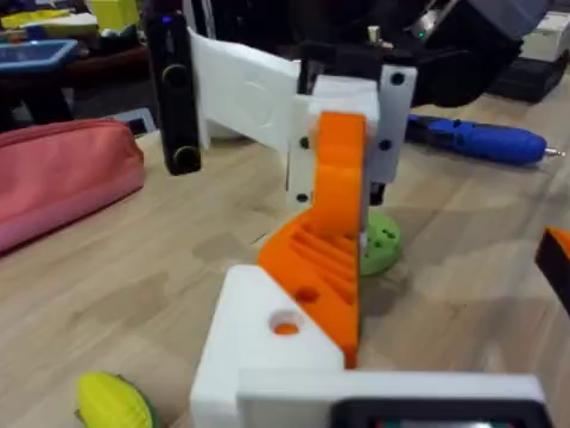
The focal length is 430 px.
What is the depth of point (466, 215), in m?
0.486
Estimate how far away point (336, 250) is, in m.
0.168
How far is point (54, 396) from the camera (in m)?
0.315
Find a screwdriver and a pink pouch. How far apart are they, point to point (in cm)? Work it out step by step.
Screwdriver: pixel (505, 144), depth: about 55.5 cm
Pink pouch: pixel (46, 172), depth: about 46.4 cm
Difference in the image plane: about 52.8 cm
Depth difference = 55.5 - 46.4 = 9.1 cm
Straight-line distance = sqrt(difference in the image plane^2 + depth difference^2) = sqrt(52.8^2 + 9.1^2) = 53.6 cm
